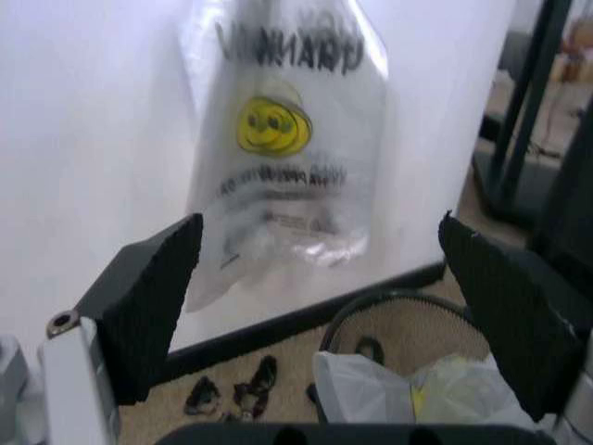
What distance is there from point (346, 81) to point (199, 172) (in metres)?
0.224

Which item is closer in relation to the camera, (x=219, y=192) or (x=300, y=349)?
(x=219, y=192)

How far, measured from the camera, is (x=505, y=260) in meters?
0.091

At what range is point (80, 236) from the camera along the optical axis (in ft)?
1.355

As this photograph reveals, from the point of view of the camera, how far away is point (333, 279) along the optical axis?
66.0 centimetres

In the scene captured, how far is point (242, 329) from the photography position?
1.976 ft

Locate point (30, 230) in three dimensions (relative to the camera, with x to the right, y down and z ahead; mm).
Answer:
(-346, 6, 386)

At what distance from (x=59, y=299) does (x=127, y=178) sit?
173mm

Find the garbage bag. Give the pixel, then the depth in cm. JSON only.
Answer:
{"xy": [286, 158], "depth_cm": 46.1}

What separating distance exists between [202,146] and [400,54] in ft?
1.217

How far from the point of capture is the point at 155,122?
0.401m

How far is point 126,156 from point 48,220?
0.117 m

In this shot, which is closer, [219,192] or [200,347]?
[219,192]

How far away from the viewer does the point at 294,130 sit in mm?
445

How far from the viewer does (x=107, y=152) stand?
0.390 meters

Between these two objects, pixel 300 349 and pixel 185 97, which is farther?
pixel 300 349

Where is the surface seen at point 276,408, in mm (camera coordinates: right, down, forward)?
(-36, 252, 550)

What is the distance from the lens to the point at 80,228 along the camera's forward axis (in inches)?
16.13
